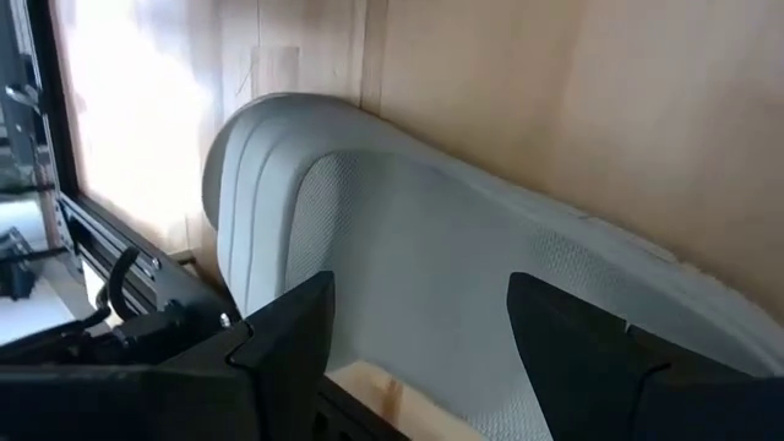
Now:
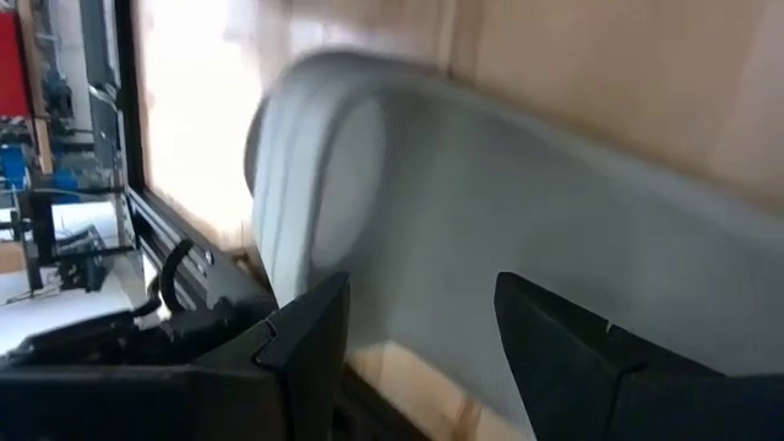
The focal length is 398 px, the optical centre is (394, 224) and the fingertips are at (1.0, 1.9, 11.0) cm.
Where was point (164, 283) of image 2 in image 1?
[113, 292]
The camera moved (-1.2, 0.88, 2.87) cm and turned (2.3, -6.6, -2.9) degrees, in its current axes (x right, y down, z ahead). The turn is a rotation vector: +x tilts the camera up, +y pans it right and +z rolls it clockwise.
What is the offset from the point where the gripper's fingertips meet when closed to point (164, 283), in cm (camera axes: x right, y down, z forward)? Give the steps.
Match in image 1: (113, 292)
Lens distortion: small
With the camera's turn undone = (113, 292) rotated by (-2.3, 6.6, 2.9) degrees = (172, 291)
Parallax in x = 172 − 164 = 8 px, too small to triangulate
Depth ≈ 26.9 cm
Right of the camera ≈ -15.7 cm
Down from the camera ≈ 4.0 cm
Offset = (right, down, depth) − fingertips = (-15.7, 4.0, 26.9) − (1.0, 1.9, 11.0) = (-16.7, 2.1, 15.9) cm
Is that point where the fingertips would close? no
